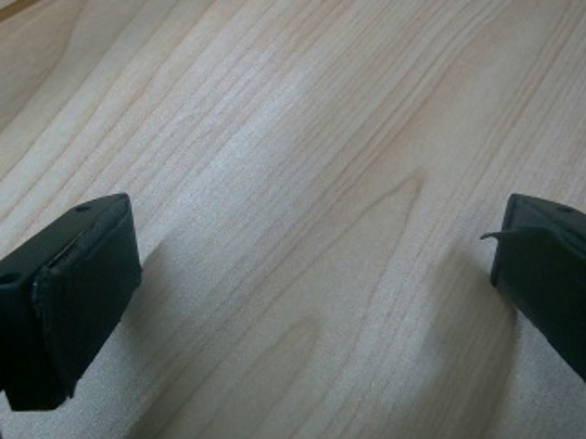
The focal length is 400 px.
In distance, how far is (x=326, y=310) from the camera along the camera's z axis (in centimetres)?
9.5

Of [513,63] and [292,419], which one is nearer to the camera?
[292,419]

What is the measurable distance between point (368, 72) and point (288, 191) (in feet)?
0.161

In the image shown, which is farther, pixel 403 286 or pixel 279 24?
pixel 279 24

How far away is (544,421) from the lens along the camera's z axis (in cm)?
8.6

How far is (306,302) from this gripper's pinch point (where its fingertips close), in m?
0.025

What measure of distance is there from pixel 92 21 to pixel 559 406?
0.171 meters

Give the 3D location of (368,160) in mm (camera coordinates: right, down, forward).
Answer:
(21, -17, 112)

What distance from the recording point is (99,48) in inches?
4.98

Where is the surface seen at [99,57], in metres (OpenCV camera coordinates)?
(-0.062, -0.052, 0.125)

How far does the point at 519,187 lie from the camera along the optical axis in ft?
0.359

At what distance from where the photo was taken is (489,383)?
0.089m

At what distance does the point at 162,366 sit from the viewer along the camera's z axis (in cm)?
8.9

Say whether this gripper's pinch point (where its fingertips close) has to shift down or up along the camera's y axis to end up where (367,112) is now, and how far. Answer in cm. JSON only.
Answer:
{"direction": "up", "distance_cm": 3.4}

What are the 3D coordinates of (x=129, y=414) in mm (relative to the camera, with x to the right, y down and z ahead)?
(-36, 42, 85)

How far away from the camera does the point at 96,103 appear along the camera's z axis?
0.387ft

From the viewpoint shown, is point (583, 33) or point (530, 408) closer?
point (530, 408)

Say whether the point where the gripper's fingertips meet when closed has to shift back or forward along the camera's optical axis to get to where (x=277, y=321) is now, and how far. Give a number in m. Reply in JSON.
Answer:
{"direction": "back", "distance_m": 0.018}

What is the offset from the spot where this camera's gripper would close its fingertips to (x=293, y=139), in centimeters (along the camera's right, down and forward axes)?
(-0.8, -2.5, 0.2)

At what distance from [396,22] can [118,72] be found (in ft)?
0.303

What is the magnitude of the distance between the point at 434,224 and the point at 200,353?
6.7 cm

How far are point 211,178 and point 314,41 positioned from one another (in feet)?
0.194

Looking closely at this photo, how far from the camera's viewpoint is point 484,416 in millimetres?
86

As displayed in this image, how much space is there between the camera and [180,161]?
110 mm

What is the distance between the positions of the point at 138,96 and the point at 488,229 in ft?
0.350
